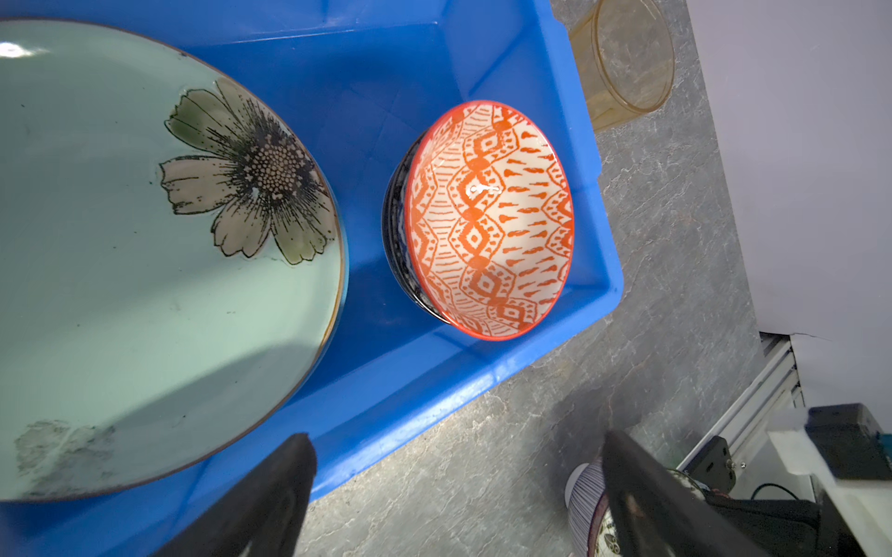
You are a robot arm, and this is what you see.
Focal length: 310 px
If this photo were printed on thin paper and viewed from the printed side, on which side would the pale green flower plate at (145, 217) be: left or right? left
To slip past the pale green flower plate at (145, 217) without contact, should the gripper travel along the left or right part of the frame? right
